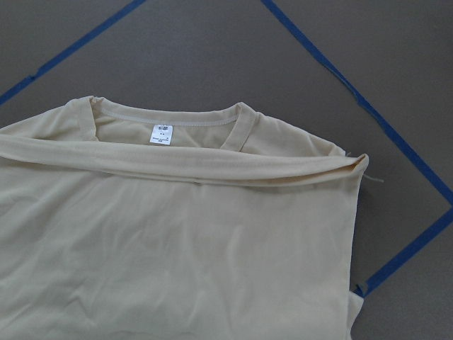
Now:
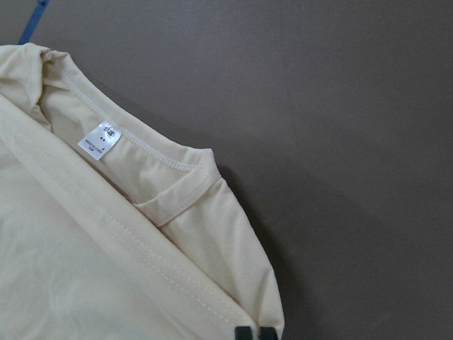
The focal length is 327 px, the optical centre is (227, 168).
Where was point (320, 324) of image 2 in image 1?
out of view
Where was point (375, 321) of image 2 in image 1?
out of view
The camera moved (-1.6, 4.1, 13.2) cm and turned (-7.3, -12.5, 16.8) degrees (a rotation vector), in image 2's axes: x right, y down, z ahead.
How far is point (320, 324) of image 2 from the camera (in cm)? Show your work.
Same point in image 1: out of view, so can't triangulate
Depth ~ 19.8 cm
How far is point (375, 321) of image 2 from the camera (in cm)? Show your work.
Same point in image 1: out of view, so can't triangulate
Depth ~ 18.9 cm
